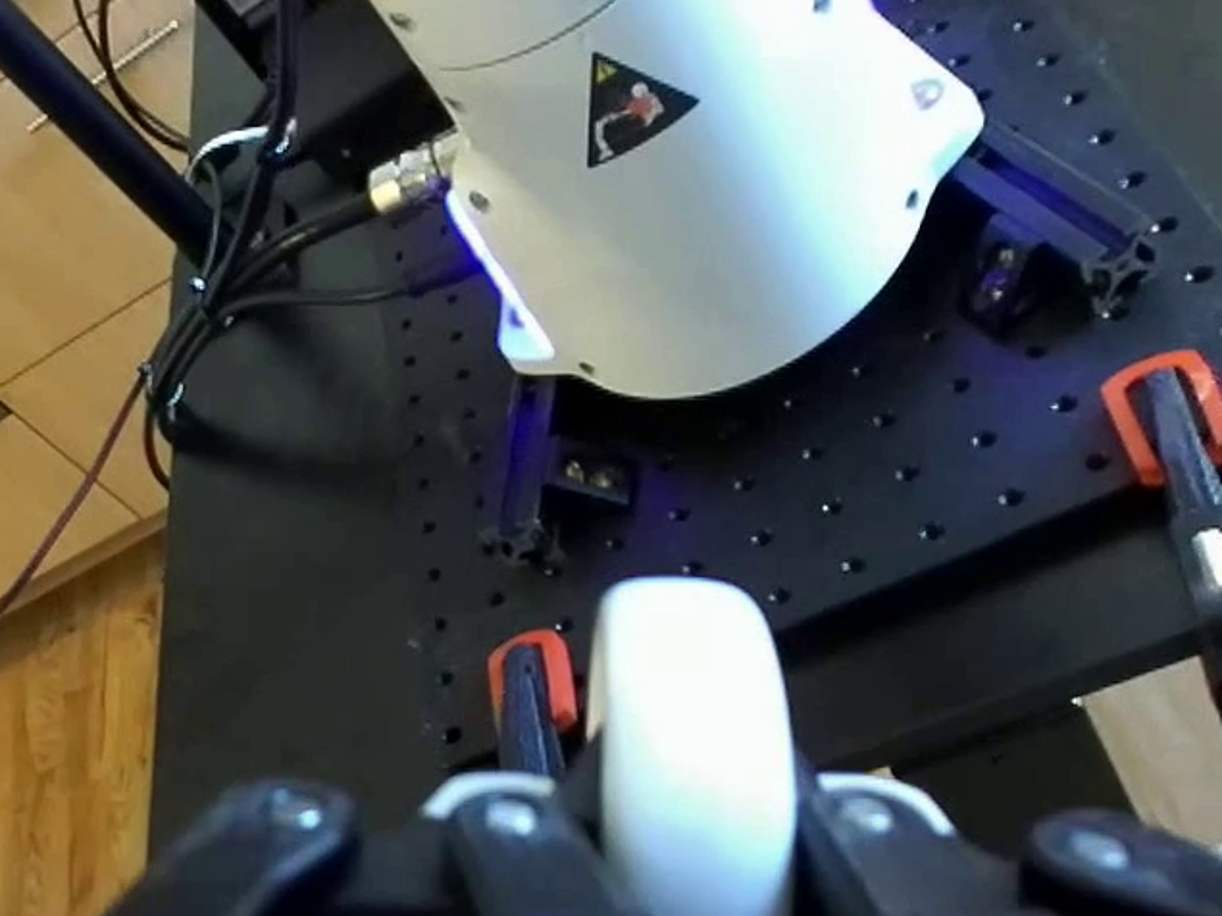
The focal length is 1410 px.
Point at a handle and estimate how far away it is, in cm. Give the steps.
Pixel: (701, 751)
Opposite edges: (601, 814), (797, 814)
Apparent size = 797 - 601 = 196 px
Actual size ~ 1.8 cm
Depth = focal length * actual size / apparent size = 1410 * 1.8 / 196 = 12.9 cm
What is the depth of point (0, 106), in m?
1.576
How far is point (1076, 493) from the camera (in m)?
0.421
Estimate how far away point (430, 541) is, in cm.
57.0
